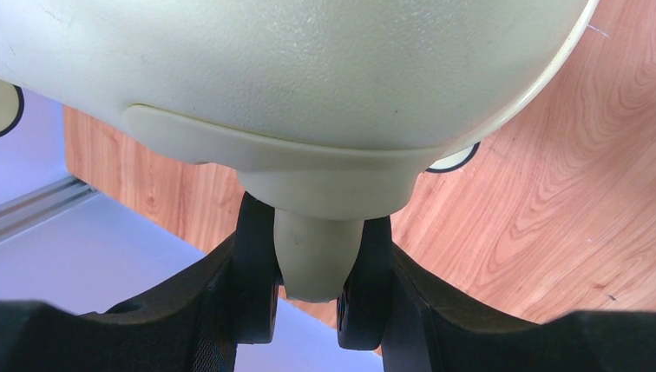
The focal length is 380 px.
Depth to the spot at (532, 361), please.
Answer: ~44 millimetres
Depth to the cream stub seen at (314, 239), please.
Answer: ~90 millimetres
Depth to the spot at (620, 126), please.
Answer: ~268 millimetres
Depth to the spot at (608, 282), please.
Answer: ~317 millimetres
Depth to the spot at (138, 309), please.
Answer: ~69 millimetres
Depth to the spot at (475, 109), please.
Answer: ~64 millimetres
